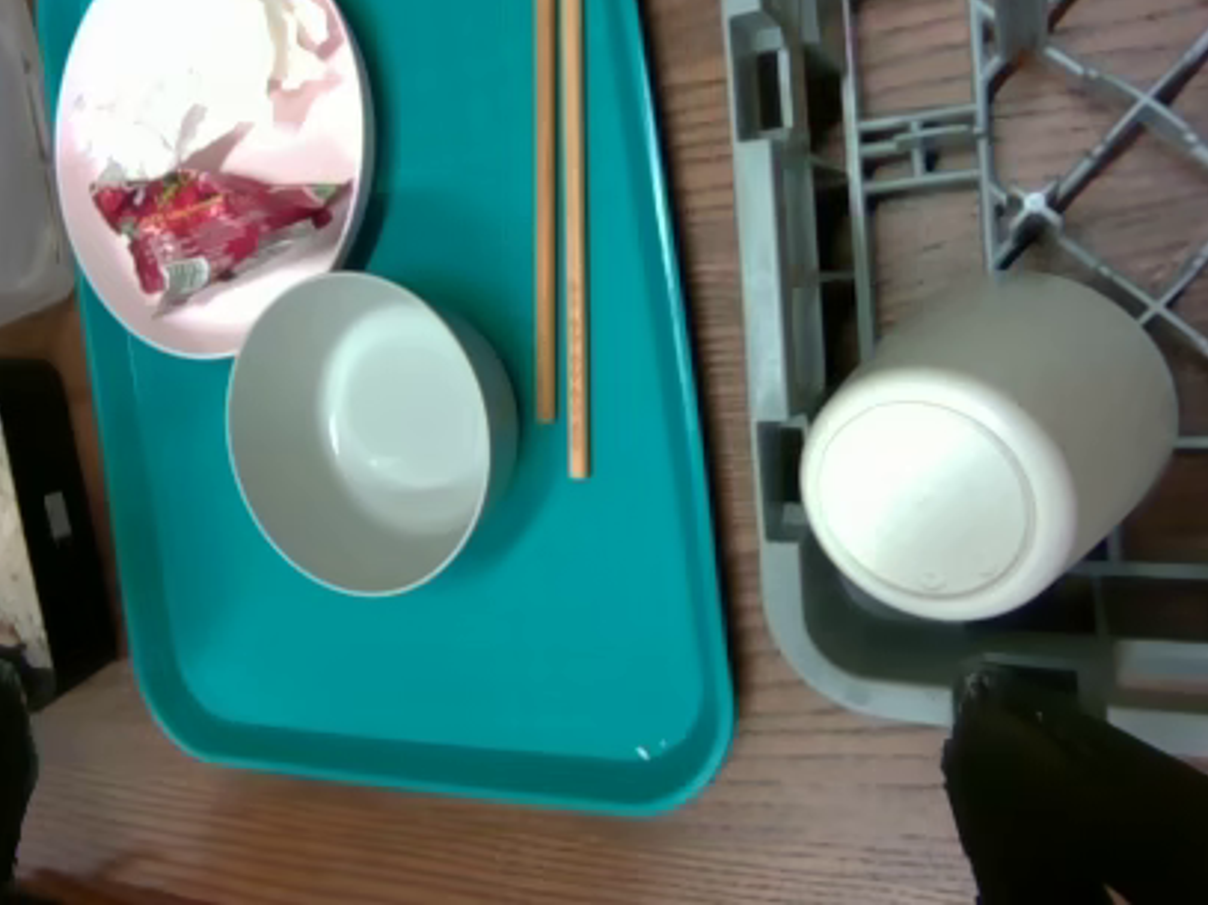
**Question:** Suppose the white cup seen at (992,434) gets nudged to the right in the picture; would it end up more centred?
**Answer:** no

**Question:** Suppose the length of the white cup minus the length of the plate seen at (182,93) came out above zero. Must something have gone wrong?
**Answer:** yes

**Question:** If a sorter got both items wrong, which would it have put in the 'large' bin: the white cup or the plate seen at (182,93)?
**Answer:** the white cup

**Question:** Which way should the wrist camera pan, right or left, to push the plate seen at (182,93) out of the image soonest?
**Answer:** right

